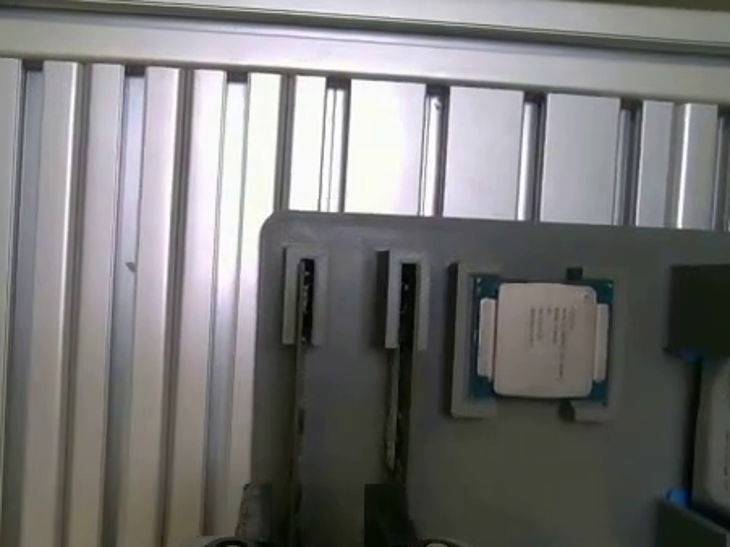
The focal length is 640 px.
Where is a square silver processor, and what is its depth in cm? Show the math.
Pixel: (541, 330)
Edges: (478, 340), (607, 340)
Apparent size = 607 − 478 = 129 px
Physical size ≈ 4.9 cm
Depth = focal length × physical size / apparent size = 640 × 4.9 / 129 = 24.3 cm
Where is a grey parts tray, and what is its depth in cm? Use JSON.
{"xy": [520, 481], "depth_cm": 24.8}
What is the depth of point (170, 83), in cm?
25.3
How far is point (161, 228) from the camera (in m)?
0.254
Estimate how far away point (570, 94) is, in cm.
25.5
